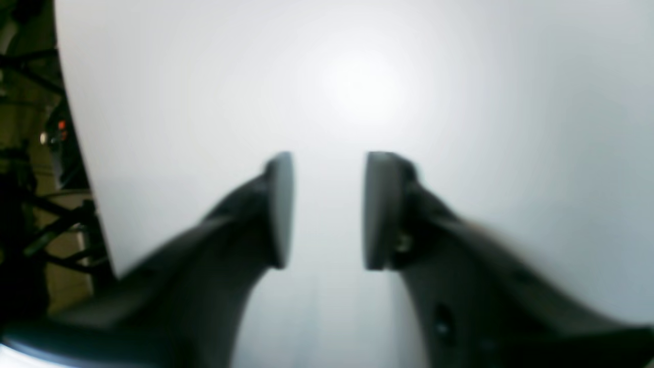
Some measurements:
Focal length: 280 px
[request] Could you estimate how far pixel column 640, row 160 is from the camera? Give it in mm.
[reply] 124
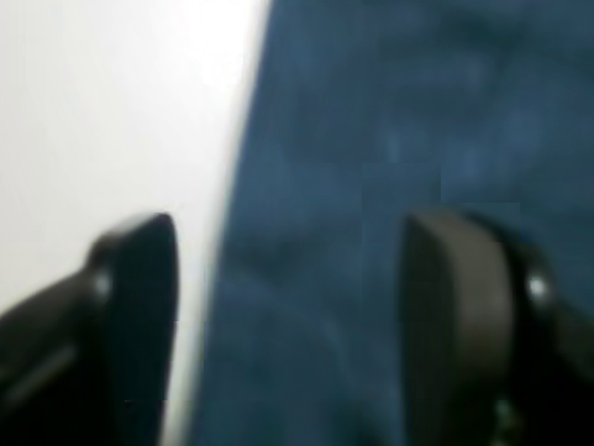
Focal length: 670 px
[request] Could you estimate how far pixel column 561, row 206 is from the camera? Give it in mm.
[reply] 201
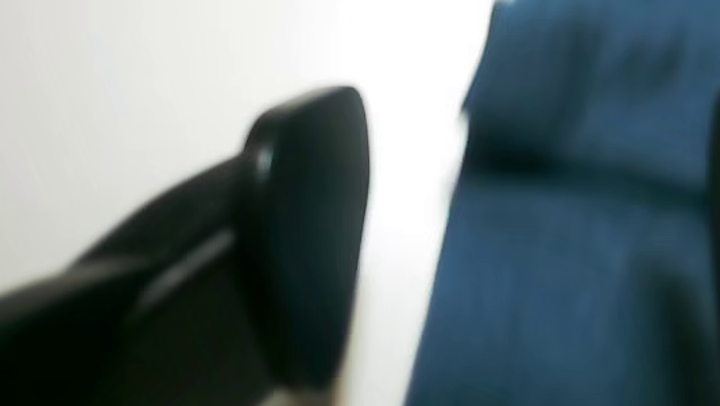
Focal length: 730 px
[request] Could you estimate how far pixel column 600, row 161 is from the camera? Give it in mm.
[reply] 153
